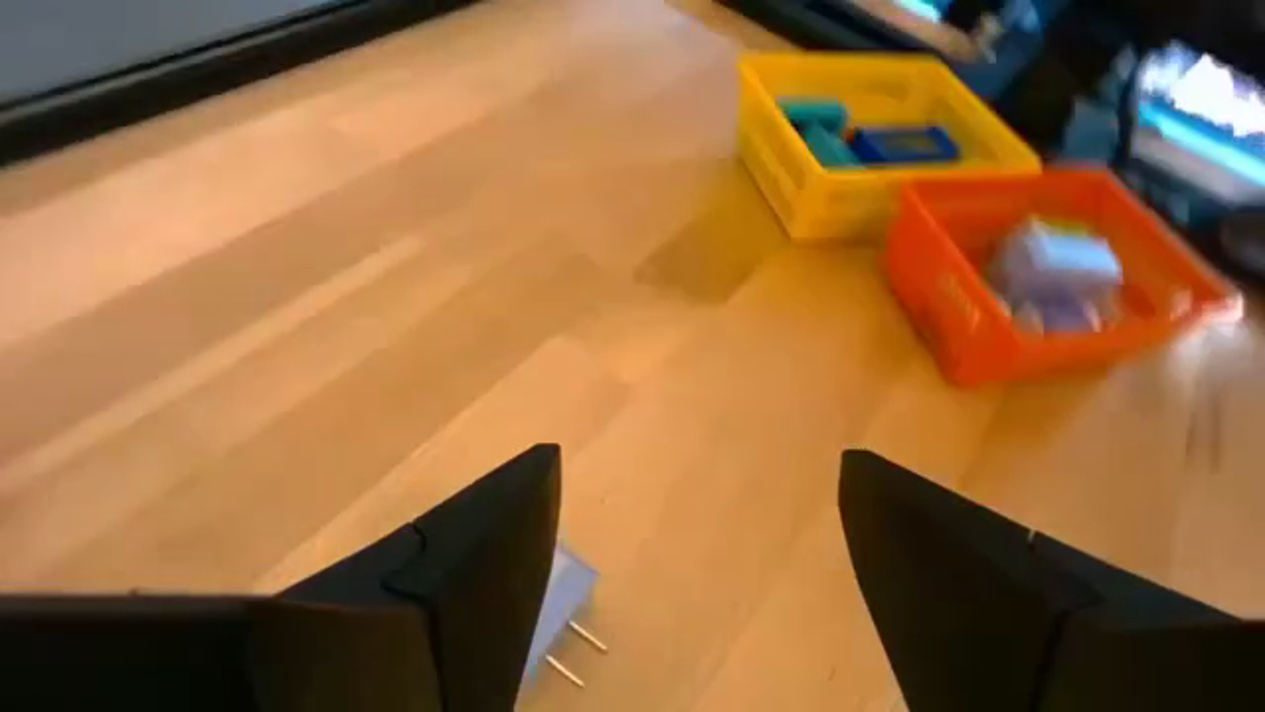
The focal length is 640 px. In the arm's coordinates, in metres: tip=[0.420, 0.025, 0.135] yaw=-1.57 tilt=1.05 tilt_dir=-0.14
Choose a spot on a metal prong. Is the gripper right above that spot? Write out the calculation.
Metal prong: pixel (603, 651)
Spot straight below the gripper: (575, 672)
Gap right in the picture ≈ 0.009 m
Gap up in the picture ≈ 0.007 m
Picture right, in the arm's axes = (cos(yaw), sin(yaw)) = (cos(-1.57), sin(-1.57)) = (0.001, -1.000)
Picture up, in the arm's axes = (-sin(yaw), cos(yaw)) = (1.000, 0.001)
Move = gap right * picture right + gap up * picture up = 0.009 * (0.001, -1.000) + 0.007 * (1.000, 0.001) = (0.007, -0.009) m
Goal = tip + move = (0.420, 0.025) + (0.007, -0.009) = (0.427, 0.016) m
Distance to move = sqrt(0.007^2 + (-0.009)^2) = 0.011 m
Lined up (within 0.02 m)? 0.011 < 0.02, so yes
